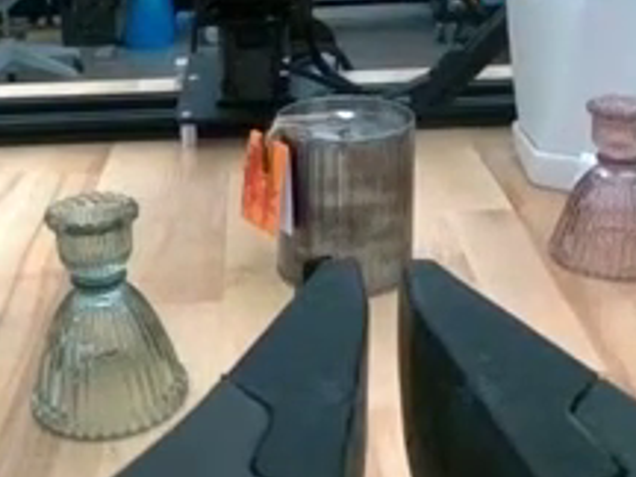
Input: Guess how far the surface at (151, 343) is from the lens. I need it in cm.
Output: 43
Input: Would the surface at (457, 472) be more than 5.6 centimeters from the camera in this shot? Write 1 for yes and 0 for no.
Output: 1
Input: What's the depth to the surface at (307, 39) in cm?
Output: 76
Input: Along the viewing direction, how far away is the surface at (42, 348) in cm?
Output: 48
